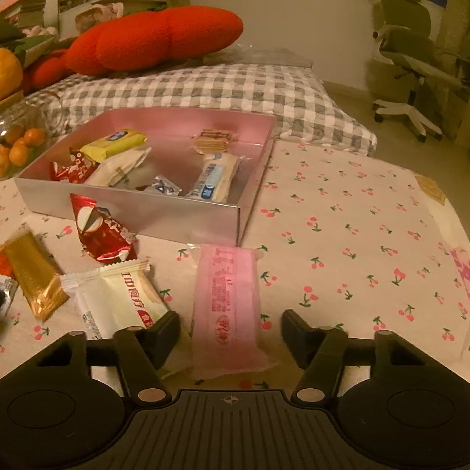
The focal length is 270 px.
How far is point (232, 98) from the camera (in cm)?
35.1
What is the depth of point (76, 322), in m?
0.163
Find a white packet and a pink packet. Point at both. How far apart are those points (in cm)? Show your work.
White packet: pixel (119, 297), depth ≈ 15.2 cm
Pink packet: pixel (227, 305), depth ≈ 14.9 cm
Offset across the image ≈ 6.5 cm
Depth offset = 15.2 − 14.9 = 0.3 cm
Distance = √(offset across the image² + depth offset²) = √(6.5² + 0.3²) = 6.5 cm
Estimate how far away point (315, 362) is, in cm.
7.1
